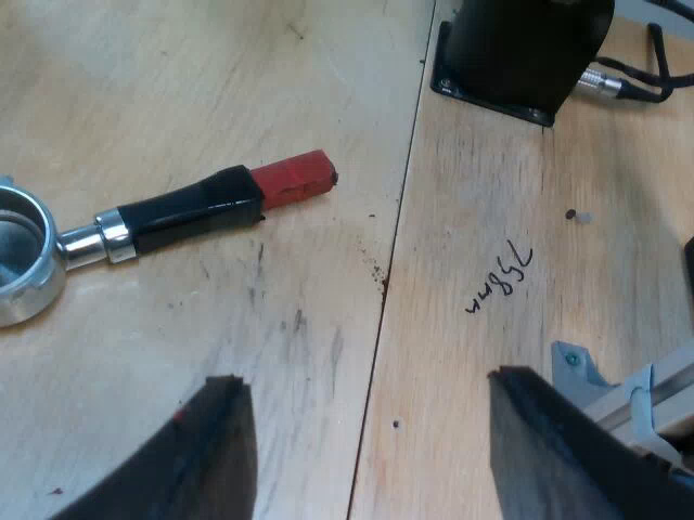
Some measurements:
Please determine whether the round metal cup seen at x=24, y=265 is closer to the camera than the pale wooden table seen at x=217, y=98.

yes

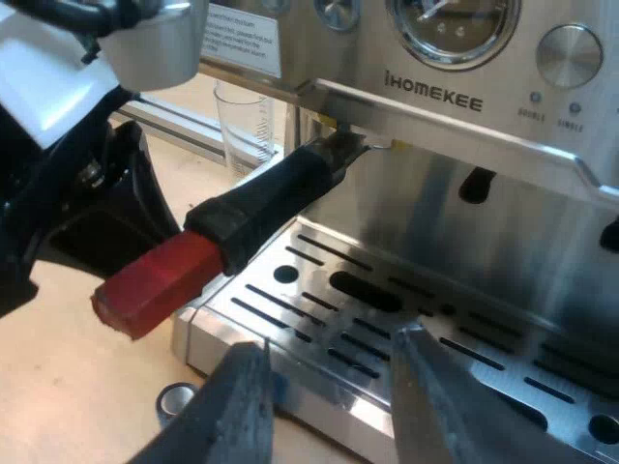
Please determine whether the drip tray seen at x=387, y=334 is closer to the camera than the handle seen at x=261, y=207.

no

